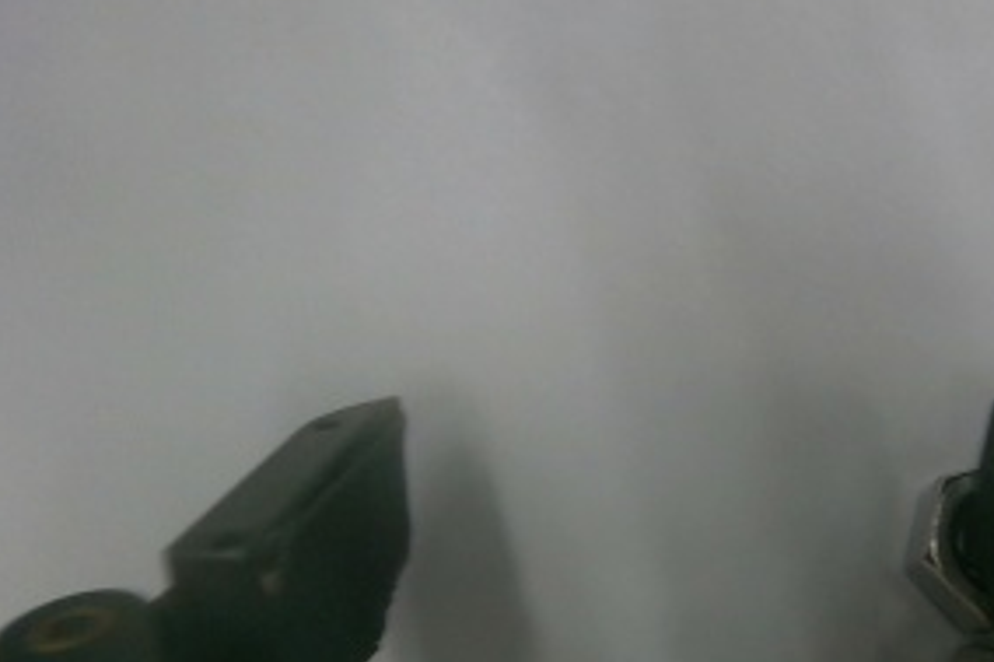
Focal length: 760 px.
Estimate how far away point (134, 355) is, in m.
0.122
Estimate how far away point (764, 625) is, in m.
0.111
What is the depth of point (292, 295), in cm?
12.4
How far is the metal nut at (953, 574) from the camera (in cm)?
10.6
